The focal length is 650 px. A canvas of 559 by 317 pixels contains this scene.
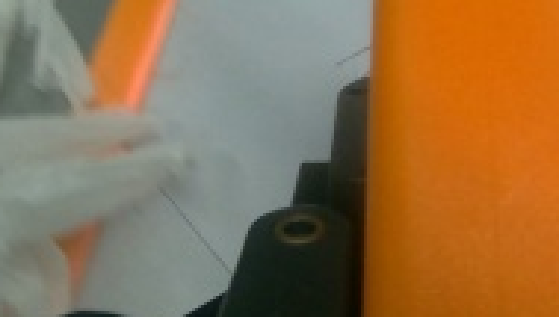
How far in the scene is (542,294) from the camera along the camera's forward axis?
0.06m

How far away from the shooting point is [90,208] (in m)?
0.18

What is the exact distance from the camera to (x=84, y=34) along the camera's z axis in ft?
0.70

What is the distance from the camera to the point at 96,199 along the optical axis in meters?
0.18

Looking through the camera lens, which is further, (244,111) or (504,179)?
(244,111)

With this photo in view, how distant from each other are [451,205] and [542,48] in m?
0.02

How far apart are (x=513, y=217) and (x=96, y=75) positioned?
0.525 ft

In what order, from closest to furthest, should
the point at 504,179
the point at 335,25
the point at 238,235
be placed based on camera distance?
the point at 504,179, the point at 238,235, the point at 335,25

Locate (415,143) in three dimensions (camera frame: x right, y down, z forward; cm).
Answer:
(1.6, -0.2, 7.3)

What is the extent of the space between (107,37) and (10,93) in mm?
32

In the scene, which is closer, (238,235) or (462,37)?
(462,37)

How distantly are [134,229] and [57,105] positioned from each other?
1.85 inches

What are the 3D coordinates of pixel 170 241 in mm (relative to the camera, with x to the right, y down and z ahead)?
(-27, 21, 175)

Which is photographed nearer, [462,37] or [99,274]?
[462,37]

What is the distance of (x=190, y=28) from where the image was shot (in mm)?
209

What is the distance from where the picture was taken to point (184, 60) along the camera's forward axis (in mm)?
203

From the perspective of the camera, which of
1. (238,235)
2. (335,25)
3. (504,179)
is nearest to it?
(504,179)

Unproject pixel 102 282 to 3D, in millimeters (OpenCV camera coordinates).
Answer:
(-43, 30, 173)

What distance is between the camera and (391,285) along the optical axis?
6.9 centimetres

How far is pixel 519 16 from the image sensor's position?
77 mm

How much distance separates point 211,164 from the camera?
0.602 ft

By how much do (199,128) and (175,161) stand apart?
0.46 inches
